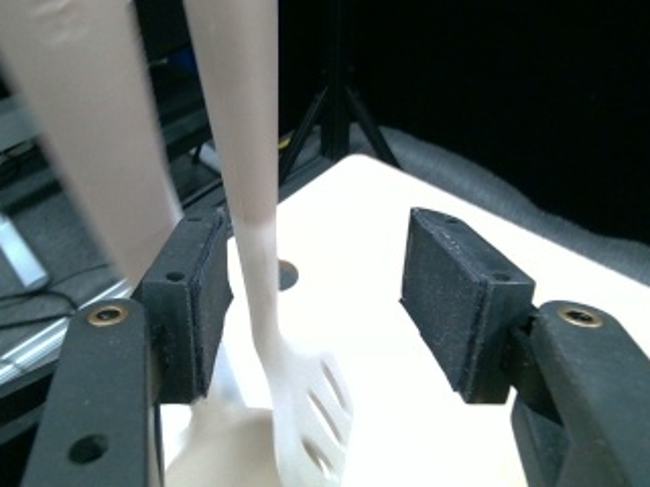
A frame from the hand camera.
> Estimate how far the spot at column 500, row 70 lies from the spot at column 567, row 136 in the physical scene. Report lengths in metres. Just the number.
0.255
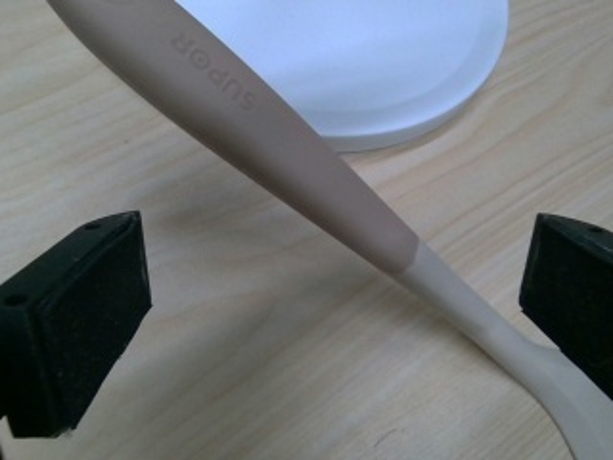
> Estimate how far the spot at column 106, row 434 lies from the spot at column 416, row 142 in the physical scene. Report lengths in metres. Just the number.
0.157
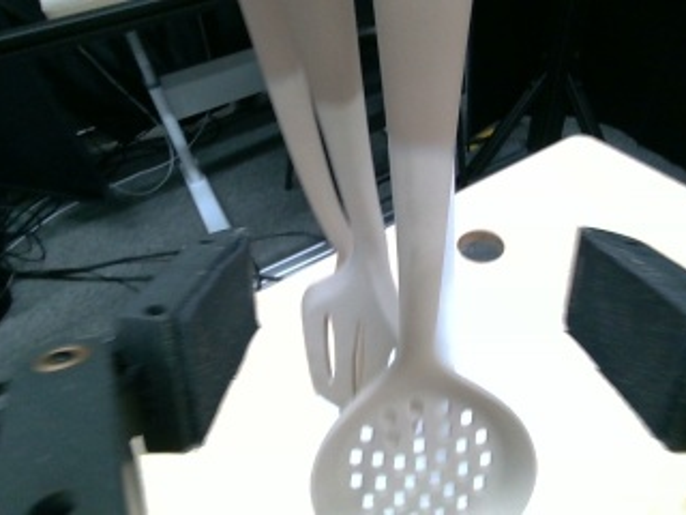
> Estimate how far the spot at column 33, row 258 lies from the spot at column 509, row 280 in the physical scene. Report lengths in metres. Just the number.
1.587
